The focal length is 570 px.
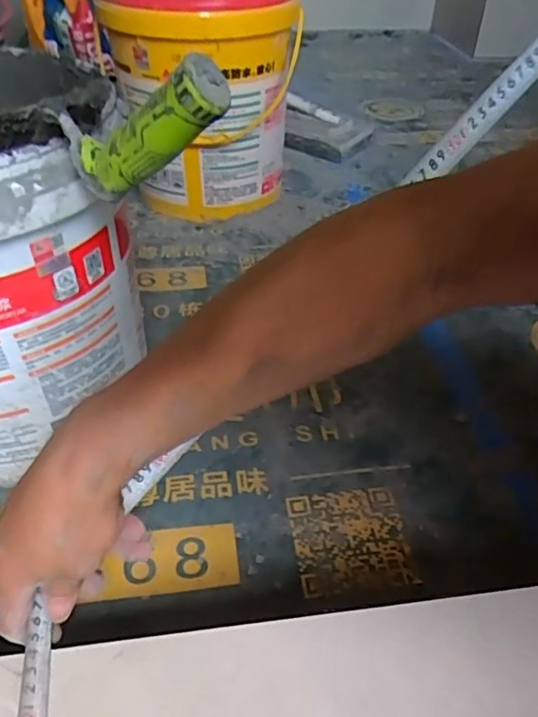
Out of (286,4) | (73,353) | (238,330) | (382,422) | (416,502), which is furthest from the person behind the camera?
(286,4)

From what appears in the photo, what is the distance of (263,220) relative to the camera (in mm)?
1048

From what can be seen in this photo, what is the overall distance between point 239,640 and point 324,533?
216mm

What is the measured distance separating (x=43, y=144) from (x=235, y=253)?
56.0 cm

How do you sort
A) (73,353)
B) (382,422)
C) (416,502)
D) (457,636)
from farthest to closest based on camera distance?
(382,422) > (416,502) > (73,353) > (457,636)

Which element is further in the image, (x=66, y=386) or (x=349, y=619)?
(x=66, y=386)

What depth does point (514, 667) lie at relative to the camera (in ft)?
1.125

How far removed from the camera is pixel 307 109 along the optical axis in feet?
4.228

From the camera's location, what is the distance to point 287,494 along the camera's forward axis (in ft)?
1.957

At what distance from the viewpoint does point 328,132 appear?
4.152 feet

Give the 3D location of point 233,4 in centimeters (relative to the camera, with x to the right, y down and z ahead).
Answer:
(-4.9, -49.0, 82.5)

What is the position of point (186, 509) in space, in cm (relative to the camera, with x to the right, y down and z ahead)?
(-8.5, 15.5, 57.3)

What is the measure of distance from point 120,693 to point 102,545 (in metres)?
0.098

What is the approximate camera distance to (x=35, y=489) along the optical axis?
0.320m

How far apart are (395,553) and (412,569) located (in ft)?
0.073

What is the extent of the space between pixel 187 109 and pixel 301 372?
0.529ft

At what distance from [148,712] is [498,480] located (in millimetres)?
434

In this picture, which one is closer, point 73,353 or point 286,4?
point 73,353

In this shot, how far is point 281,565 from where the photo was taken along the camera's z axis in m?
0.532

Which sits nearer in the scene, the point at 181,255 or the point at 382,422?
the point at 382,422

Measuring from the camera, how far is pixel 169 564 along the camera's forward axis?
20.97 inches

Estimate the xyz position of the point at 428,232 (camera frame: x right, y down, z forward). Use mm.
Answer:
(84, -66, 301)

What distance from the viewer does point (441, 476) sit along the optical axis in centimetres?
61.6
